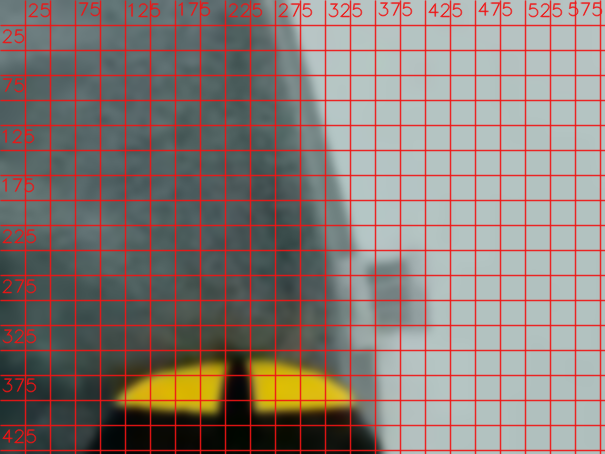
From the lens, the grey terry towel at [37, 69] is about 11.1 cm away.
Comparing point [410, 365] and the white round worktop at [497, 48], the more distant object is the white round worktop at [497, 48].
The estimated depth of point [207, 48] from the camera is 13.2 cm.
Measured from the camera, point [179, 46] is 12.9 cm away.
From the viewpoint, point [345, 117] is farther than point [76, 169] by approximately 3.0 cm.
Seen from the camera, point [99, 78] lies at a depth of 11.9 cm.
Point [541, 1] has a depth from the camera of 19.6 cm.
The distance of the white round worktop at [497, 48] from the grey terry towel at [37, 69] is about 18.3 cm.
